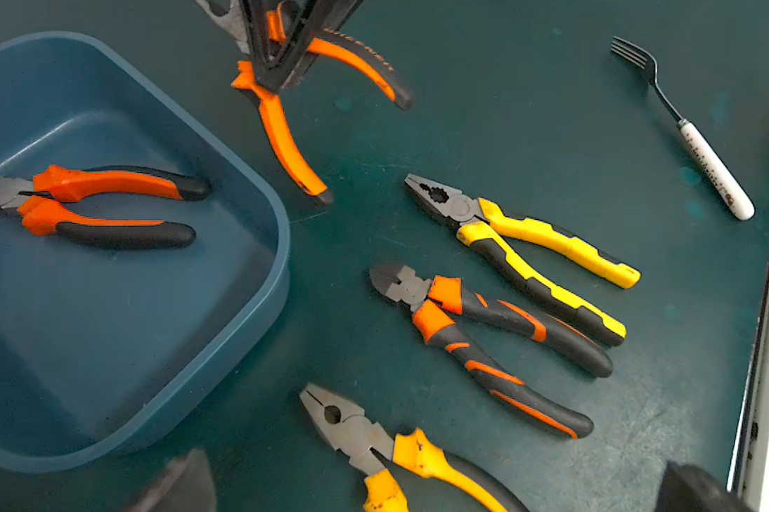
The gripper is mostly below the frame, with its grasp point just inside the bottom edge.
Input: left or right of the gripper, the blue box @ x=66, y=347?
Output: From what I can see, left.
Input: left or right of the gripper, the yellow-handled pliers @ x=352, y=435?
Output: From what I can see, left.
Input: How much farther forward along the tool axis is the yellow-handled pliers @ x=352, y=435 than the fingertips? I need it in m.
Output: 0.120m in the pointing direction.
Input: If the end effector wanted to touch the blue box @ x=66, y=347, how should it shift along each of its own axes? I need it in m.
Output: It's 0.216m to the left, 0.097m down and 0.154m forward.
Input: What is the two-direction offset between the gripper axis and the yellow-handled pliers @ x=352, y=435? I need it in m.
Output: Go 0.046m to the left and 0.125m down.
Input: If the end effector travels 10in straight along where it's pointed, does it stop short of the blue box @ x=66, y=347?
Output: No.
